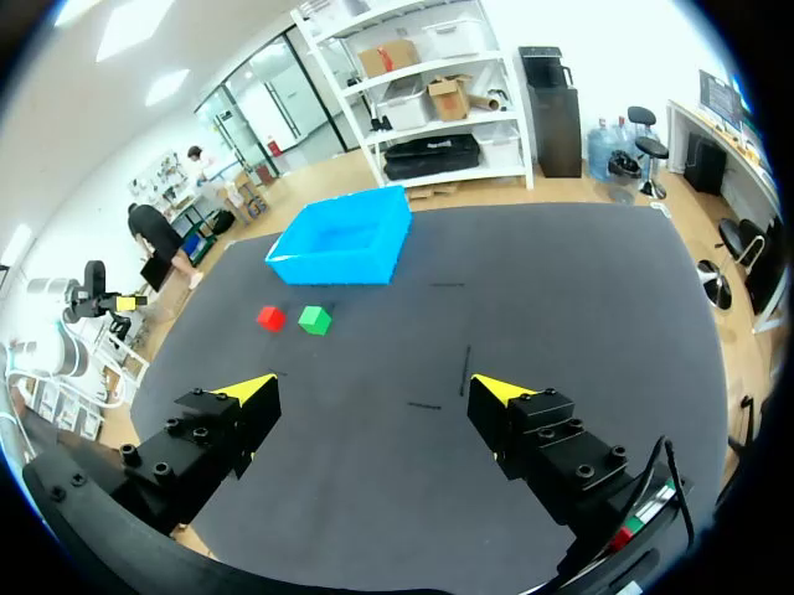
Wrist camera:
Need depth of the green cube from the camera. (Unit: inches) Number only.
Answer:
14.0
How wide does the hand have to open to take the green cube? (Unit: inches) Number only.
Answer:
1.7
